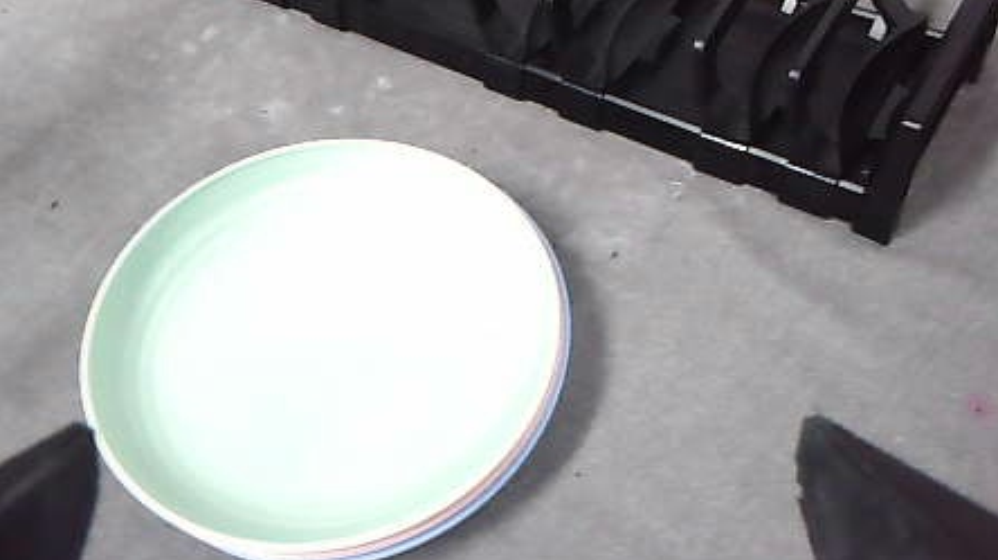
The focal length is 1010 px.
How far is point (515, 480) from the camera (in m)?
0.415
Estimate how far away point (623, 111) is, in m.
0.498
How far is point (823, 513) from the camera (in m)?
0.114
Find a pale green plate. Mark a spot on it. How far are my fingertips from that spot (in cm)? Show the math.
Where the fingertips would meet: pixel (455, 453), depth ≈ 12.3 cm
Pale green plate: pixel (327, 342), depth ≈ 46.0 cm
Forward = object depth − fingertip depth = 46.0 − 12.3 = 33.7 cm
Right of the fingertips ≈ -5.6 cm
Down from the fingertips ≈ 3.1 cm
Distance = √(forward² + right² + down²) = √(33.7² + (-5.6)² + 3.1²) = 34.3 cm
